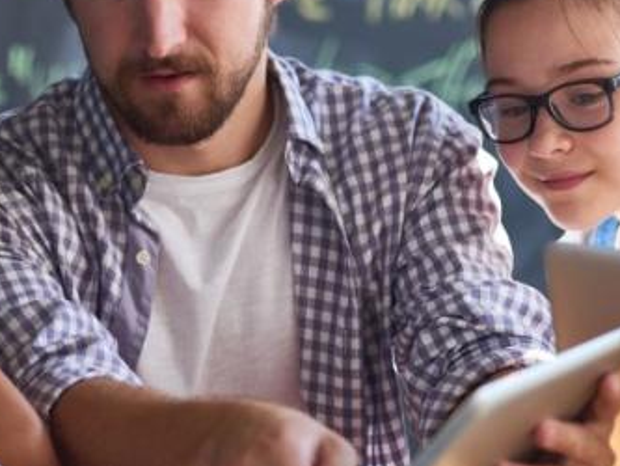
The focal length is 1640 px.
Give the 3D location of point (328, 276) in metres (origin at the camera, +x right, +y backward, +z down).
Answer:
(0.02, -1.84, 0.05)

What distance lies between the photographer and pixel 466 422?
107 centimetres

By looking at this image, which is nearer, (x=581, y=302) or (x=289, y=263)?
(x=581, y=302)

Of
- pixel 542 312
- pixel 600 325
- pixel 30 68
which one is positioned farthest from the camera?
pixel 30 68

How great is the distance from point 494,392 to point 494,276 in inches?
27.0

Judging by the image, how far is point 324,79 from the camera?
6.42 feet

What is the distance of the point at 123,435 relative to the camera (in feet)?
4.78

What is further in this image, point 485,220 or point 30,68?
point 30,68

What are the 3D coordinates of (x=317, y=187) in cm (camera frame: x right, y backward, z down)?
(1, -185, -5)

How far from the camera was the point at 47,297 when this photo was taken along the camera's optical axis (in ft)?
5.47

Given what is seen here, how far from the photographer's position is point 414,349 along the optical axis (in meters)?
1.71

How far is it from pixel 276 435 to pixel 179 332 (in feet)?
2.00

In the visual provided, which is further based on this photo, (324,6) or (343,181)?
(324,6)

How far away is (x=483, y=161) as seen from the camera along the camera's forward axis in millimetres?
1861

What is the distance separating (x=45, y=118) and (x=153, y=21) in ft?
0.63

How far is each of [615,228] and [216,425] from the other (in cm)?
95

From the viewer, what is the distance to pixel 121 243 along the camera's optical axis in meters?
1.82

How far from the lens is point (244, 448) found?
1.28 meters

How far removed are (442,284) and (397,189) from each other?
5.6 inches

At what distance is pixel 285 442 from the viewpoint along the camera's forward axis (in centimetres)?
125

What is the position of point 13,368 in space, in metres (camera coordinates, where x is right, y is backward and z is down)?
(-0.29, -1.62, 0.13)

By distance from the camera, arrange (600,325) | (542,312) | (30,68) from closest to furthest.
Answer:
(600,325), (542,312), (30,68)

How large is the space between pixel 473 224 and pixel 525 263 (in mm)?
1387
